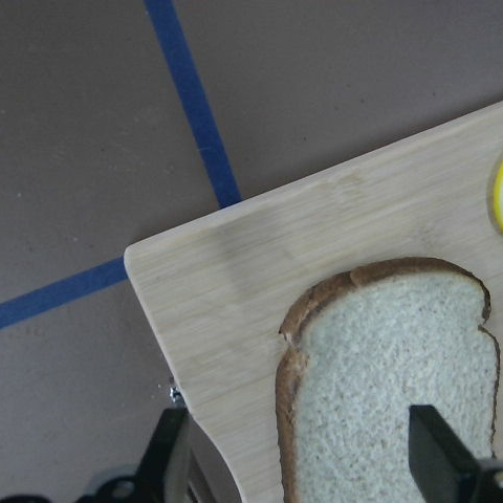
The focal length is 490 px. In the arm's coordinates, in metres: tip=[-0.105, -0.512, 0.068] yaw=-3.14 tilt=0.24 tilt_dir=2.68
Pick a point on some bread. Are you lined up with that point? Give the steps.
Bread: at (388, 335)
Spot straight below the gripper: (261, 358)
Gap right in the image ≈ 0.052 m
Gap up in the image ≈ 0.010 m
Image right, in the arm's axes = (cos(yaw), sin(yaw)) = (cos(-3.14), sin(-3.14)) = (-1.000, -0.002)
Image up, in the arm's axes = (-sin(yaw), cos(yaw)) = (0.002, -1.000)
Move = gap right · image right + gap up · image up = 0.052 · (-1.000, -0.002) + 0.010 · (0.002, -1.000) = (-0.052, -0.010) m
Target = tip + move = (-0.105, -0.512) + (-0.052, -0.010) = (-0.157, -0.522) m
Length of the move = √((-0.052)² + (-0.010)²) = 0.053 m
Lined up (within 0.02 m)? 0.053 ≥ 0.02, so no
